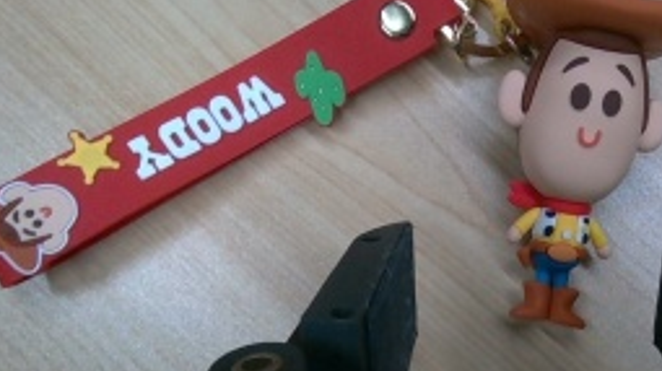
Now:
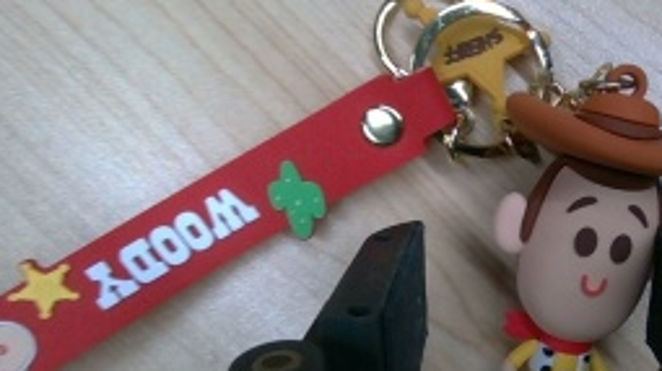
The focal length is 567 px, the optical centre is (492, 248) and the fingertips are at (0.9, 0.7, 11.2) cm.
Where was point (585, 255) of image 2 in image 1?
[580, 108]
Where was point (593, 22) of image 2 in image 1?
out of view
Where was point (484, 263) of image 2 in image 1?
[489, 154]
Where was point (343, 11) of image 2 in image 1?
out of view
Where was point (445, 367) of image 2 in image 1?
[454, 249]
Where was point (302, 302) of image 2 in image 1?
[324, 194]
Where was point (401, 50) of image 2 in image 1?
out of view
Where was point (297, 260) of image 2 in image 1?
[318, 154]
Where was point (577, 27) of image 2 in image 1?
out of view
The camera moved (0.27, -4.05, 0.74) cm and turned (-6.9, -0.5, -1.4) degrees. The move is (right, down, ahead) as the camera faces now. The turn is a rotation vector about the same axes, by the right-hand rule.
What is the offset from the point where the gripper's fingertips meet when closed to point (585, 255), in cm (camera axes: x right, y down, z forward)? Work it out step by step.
In image 1: (580, 108)
Lens distortion: small
Without the rotation = (580, 108) rotated by (6.9, 0.5, 1.4) degrees = (593, 35)
Parallax in y = 35 − 255 = -220 px
Pixels from centre = 35 − 248 = -213 px
Depth = (focal length × move down − pixels from centre × move ahead) ÷ parallax = (567 × (-4.05) − (-213) × 0.74) ÷ (-220) = (-2296.35 − (-157.62)) ÷ (-220) = -2138.73 ÷ (-220) = 9.7 cm
Right of the camera = (x − centre x) × depth ÷ focal length = (585 − 492) × 9.7 ÷ 567 = 1.6 cm
Down from the camera = (y − centre y) × depth ÷ focal length = (255 − 248) × 9.7 ÷ 567 = 0.1 cm
From the fingertips = (right, down, depth) − fingertips = (1.6, 0.1, 9.7) − (0.9, 0.7, 11.2) = (0.7, -0.6, -1.5) cm
If I closed now, would that point be between the fingertips? yes
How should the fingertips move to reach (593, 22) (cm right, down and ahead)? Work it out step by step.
In image 1: out of view, so can't triangulate
Depth by eye ≈ 12.2 cm
Right of the camera = (x − centre x) × depth ÷ focal length = (593 − 492) × 12.2 ÷ 567 = 2.2 cm
Down from the camera = (y − centre y) × depth ÷ focal length = (22 − 248) × 12.2 ÷ 567 = -4.9 cm
From the fingertips = (right, down, depth) − fingertips = (2.2, -4.9, 12.2) − (0.9, 0.7, 11.2) = (1.3, -5.6, 1.0) cm
If I closed now, would that point be between the fingertips? no
